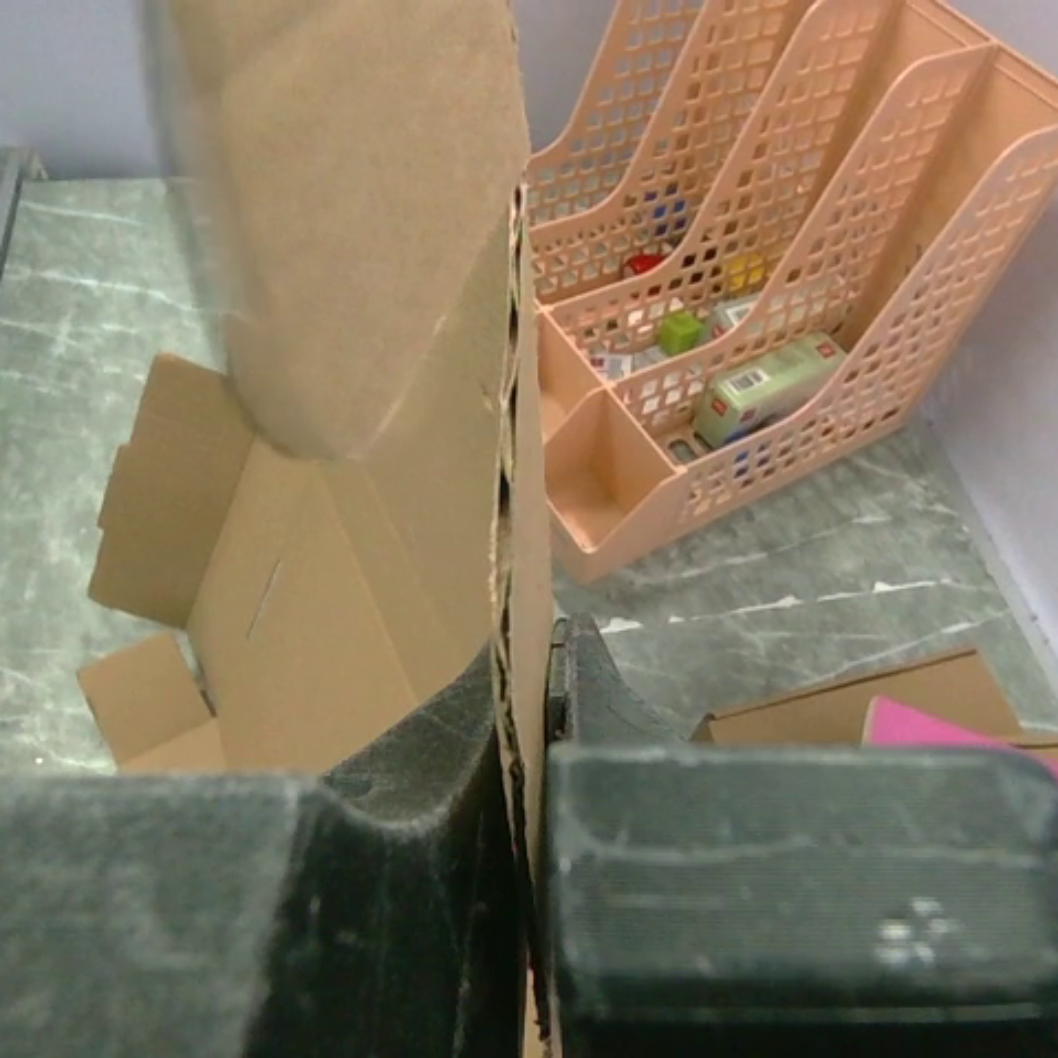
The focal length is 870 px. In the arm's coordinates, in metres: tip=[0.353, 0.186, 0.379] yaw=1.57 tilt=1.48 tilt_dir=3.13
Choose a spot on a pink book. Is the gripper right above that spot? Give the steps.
Pink book: pixel (895, 726)
Going straight down, the gripper lands at: (489, 951)
Gap right in the picture ≈ 0.199 m
Gap up in the picture ≈ 0.094 m
Picture right, in the arm's axes = (cos(yaw), sin(yaw)) = (cos(1.57), sin(1.57)) = (0.001, 1.000)
Picture up, in the arm's axes = (-sin(yaw), cos(yaw)) = (-1.000, 0.001)
Move = gap right × picture right + gap up × picture up = 0.199 × (0.001, 1.000) + 0.094 × (-1.000, 0.001) = (-0.094, 0.199) m
Goal = tip + move = (0.353, 0.186) + (-0.094, 0.199) = (0.259, 0.385) m
Length of the move = √((-0.094)² + 0.199²) = 0.220 m
Lined up (within 0.02 m)? 0.220 ≥ 0.02, so no
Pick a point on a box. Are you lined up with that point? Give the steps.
Box: pixel (955, 688)
Going straight down, the gripper lands at: (489, 951)
Gap right in the picture ≈ 0.263 m
Gap up in the picture ≈ 0.136 m
Picture right, in the arm's axes = (cos(yaw), sin(yaw)) = (cos(1.57), sin(1.57)) = (0.001, 1.000)
Picture up, in the arm's axes = (-sin(yaw), cos(yaw)) = (-1.000, 0.001)
Move = gap right × picture right + gap up × picture up = 0.263 × (0.001, 1.000) + 0.136 × (-1.000, 0.001) = (-0.136, 0.263) m
Goal = tip + move = (0.353, 0.186) + (-0.136, 0.263) = (0.217, 0.449) m
Length of the move = √((-0.136)² + 0.263²) = 0.296 m
Lined up (within 0.02 m)? 0.296 ≥ 0.02, so no
